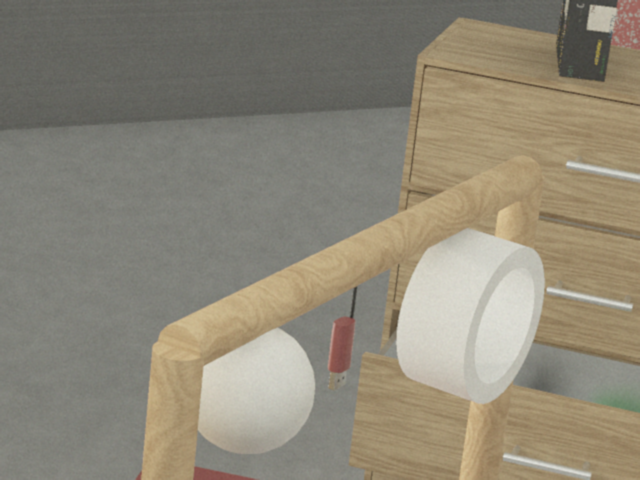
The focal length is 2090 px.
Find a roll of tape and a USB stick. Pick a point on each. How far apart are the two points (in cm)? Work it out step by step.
Roll of tape: at (458, 309), depth ≈ 127.2 cm
USB stick: at (340, 351), depth ≈ 122.7 cm
Difference across the image ≈ 7.6 cm
Depth difference = 127.2 - 122.7 = 4.5 cm
Total distance = √(difference across the image² + depth difference²) = √(7.6² + 4.5²) = 8.8 cm
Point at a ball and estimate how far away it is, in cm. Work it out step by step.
Position in the image: (257, 395)
Edges: (198, 429), (311, 368)
Size in pixels = √((311 - 198)² + (429 - 368)²) = 128 px
Actual size ≈ 7.0 cm
Distance from the camera = focal length · actual size / size in pixels = 2090 · 7.0 / 128 = 114.3 cm
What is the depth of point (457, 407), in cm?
255.6
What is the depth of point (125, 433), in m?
3.40
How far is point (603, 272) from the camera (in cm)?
259.9
